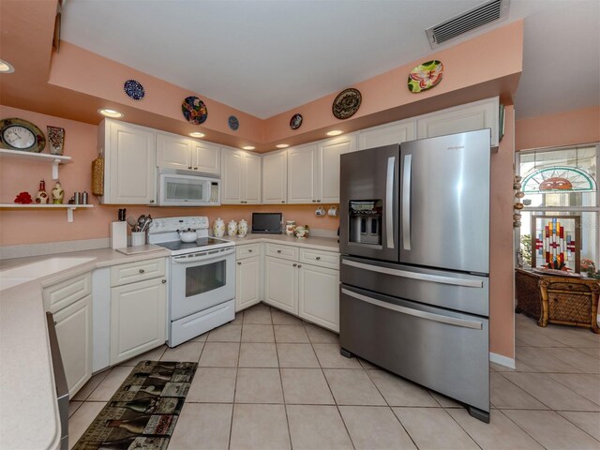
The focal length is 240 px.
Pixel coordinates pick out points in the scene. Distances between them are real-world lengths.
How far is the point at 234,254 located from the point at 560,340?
11.8ft

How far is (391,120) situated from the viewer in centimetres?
232

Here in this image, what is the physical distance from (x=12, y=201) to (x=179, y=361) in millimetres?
1917

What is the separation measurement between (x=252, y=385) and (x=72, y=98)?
2.60m

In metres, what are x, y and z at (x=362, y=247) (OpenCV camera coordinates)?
(0.53, 0.19, 2.03)

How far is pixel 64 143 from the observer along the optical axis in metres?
2.22

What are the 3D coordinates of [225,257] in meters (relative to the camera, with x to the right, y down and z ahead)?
(-0.83, 0.36, 2.69)

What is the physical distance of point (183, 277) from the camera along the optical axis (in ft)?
7.64

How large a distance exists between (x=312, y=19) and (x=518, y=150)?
330 centimetres

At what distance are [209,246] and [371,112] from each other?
2.06m

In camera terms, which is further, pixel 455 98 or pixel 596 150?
pixel 596 150

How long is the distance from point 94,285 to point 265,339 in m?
1.56

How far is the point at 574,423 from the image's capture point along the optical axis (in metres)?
1.53

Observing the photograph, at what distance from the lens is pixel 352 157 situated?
2.11 metres

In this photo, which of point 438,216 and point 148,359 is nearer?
point 438,216

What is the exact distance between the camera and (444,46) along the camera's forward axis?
5.81 feet

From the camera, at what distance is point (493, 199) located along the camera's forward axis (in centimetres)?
214

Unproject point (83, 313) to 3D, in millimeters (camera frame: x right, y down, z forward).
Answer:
(-1563, 641, 1743)

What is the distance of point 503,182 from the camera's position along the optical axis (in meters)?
2.09

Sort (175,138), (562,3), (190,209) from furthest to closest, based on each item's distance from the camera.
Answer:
(190,209), (175,138), (562,3)

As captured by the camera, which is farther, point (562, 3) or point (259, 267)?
point (259, 267)

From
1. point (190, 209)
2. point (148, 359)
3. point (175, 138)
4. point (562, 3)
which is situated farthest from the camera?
point (190, 209)

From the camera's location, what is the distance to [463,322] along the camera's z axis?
1.56 m
